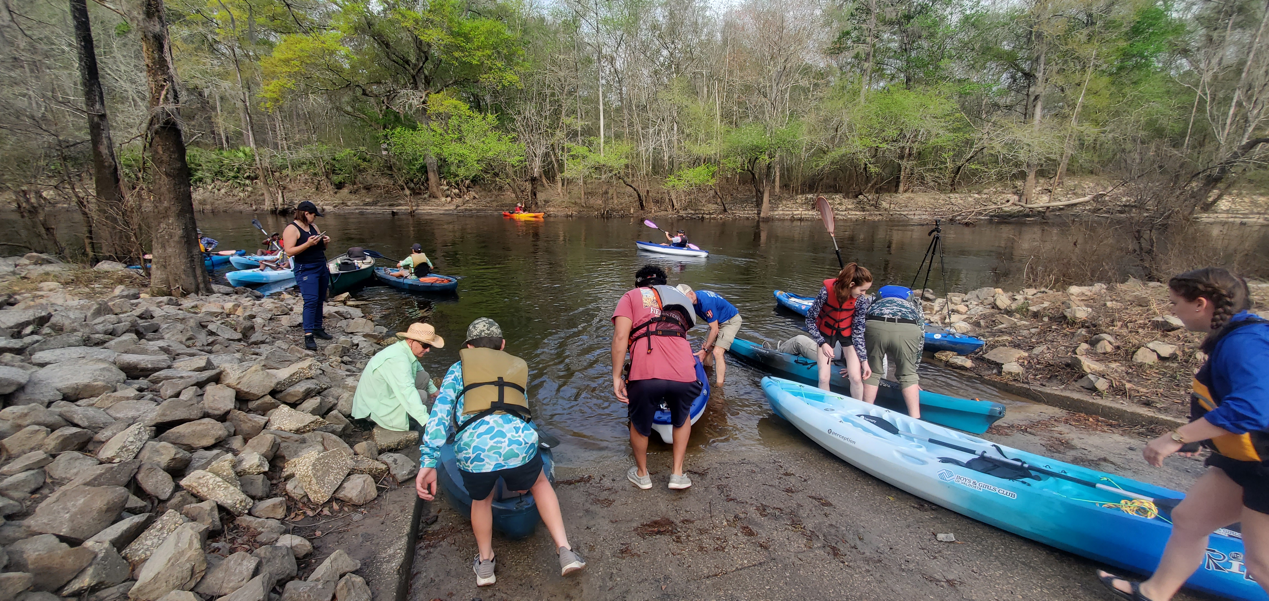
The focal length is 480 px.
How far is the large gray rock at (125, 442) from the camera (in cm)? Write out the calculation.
Edges: (102, 460), (142, 423)
Actual span ≈ 31.9 cm
Span in pixels = √((142 − 102)² + (460 − 423)²) = 54 px
Depth = focal length × actual span / span in pixels = 480 × 31.9 / 54 = 283.6 cm
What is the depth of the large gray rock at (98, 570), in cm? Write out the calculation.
Edges: (60, 591), (129, 573)
Actual span ≈ 31.8 cm
Span in pixels = √((129 − 60)² + (591 − 573)²) = 71 px
Depth = focal length × actual span / span in pixels = 480 × 31.8 / 71 = 215.0 cm
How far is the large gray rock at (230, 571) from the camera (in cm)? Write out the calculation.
Edges: (199, 593), (258, 558)
Actual span ≈ 33.1 cm
Span in pixels = √((258 − 199)² + (593 − 558)²) = 69 px
Depth = focal length × actual span / span in pixels = 480 × 33.1 / 69 = 230.3 cm
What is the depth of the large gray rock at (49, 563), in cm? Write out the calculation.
Edges: (7, 555), (94, 555)
Actual span ≈ 36.9 cm
Span in pixels = 94 − 7 = 87 px
Depth = focal length × actual span / span in pixels = 480 × 36.9 / 87 = 203.6 cm
